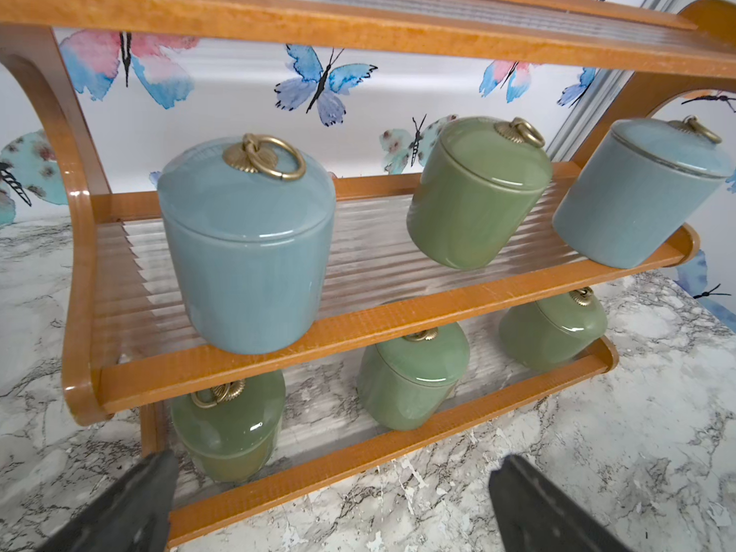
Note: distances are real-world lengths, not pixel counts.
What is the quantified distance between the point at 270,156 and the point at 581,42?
15.2 centimetres

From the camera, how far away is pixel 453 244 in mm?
241

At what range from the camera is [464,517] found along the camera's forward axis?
0.999 ft

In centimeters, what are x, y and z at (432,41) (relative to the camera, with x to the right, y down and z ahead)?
(2.4, -8.4, 13.2)

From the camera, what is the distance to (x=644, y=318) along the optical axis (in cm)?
53.9

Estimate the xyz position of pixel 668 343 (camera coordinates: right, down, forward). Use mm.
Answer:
(412, 88, 517)

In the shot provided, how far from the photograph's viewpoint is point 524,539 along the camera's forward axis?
8.6cm

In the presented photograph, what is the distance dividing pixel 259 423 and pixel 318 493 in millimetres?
111

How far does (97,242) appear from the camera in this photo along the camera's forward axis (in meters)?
0.17

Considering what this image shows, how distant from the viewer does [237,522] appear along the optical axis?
253mm

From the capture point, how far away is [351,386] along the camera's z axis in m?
0.34

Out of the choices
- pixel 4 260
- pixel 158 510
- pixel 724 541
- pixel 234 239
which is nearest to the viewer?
pixel 158 510

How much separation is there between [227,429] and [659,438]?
46.7 cm

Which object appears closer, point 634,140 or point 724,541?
point 634,140

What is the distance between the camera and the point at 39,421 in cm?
25.0

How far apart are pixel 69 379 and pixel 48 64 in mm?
131

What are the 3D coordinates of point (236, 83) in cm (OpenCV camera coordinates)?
(-15.3, -20.7, 37.3)

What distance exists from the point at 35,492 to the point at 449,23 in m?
0.38

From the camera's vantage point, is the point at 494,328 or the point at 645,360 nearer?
the point at 494,328

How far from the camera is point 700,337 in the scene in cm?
54.3

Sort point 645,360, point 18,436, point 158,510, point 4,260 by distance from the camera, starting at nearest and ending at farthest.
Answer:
point 158,510 → point 18,436 → point 4,260 → point 645,360

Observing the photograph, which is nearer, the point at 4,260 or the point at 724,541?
the point at 4,260

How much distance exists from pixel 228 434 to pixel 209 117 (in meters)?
0.34
